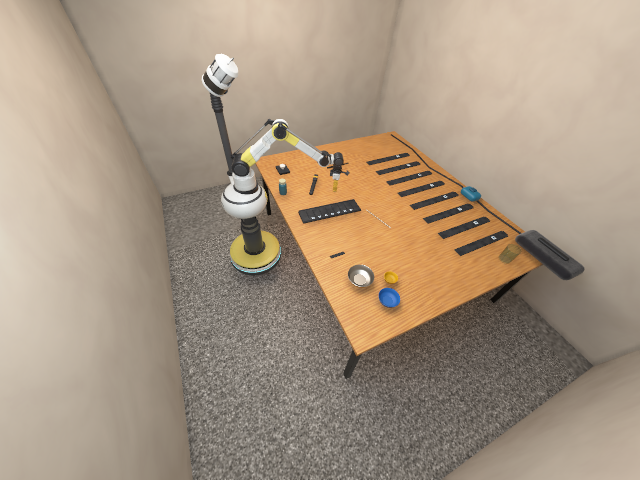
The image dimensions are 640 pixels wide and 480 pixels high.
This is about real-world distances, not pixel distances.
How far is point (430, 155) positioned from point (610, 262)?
180.6 centimetres

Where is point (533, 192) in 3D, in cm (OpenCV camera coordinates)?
(175.2, -39.0, 216.2)

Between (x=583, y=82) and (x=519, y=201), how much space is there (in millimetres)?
896

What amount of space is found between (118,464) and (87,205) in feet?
3.81

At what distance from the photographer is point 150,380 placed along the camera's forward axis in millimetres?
1432

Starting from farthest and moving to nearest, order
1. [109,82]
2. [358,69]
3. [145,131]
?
[358,69], [145,131], [109,82]

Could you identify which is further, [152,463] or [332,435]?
[332,435]

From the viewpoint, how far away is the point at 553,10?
1.74 m

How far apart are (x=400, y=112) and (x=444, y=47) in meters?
0.82

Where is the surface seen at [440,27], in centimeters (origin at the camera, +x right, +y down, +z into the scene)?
(113.4, -200.0, 247.9)

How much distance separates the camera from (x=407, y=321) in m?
1.54

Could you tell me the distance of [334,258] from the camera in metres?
1.82

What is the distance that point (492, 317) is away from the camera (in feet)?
7.77

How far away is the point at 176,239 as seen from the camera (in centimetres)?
279.6

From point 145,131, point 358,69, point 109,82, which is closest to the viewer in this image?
point 109,82

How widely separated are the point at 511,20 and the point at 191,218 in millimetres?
3378

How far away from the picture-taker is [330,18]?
104.37 inches

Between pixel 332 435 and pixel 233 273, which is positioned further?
pixel 233 273

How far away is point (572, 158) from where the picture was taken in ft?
6.13

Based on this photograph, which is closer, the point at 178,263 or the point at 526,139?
the point at 526,139

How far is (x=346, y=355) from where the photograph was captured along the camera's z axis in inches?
82.30

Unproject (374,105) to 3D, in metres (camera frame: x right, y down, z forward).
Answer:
(0.741, -1.828, 3.580)

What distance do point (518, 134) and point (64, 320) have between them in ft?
9.89
